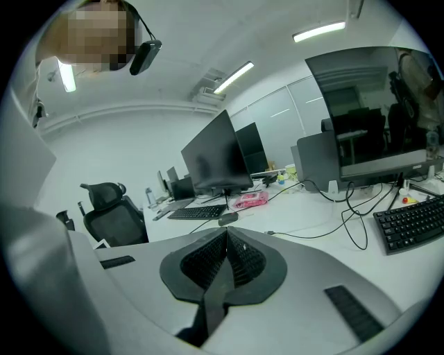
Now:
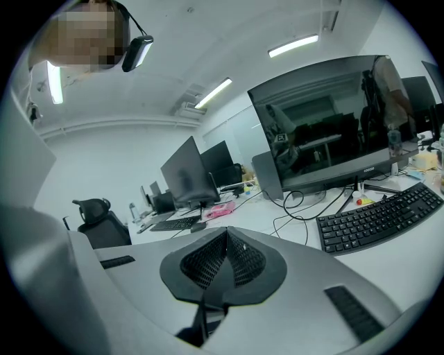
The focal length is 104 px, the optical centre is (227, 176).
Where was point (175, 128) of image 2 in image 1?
[193, 114]
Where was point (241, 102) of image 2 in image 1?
[262, 88]
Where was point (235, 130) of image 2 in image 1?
[255, 117]
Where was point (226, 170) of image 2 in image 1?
[251, 157]
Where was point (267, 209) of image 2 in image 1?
[310, 202]
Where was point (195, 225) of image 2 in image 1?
[224, 216]
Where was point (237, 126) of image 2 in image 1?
[258, 113]
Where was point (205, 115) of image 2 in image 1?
[223, 101]
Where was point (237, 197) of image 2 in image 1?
[267, 186]
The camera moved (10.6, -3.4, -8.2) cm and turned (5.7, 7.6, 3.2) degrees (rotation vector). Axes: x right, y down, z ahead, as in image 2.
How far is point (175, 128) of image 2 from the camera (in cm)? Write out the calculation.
Match in image 1: (193, 114)
Lens distortion: too large to triangulate
Depth ≈ 305.6 cm
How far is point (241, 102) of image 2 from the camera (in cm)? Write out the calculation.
Match in image 1: (262, 88)
Lens distortion: too large to triangulate
Depth ≈ 256.9 cm
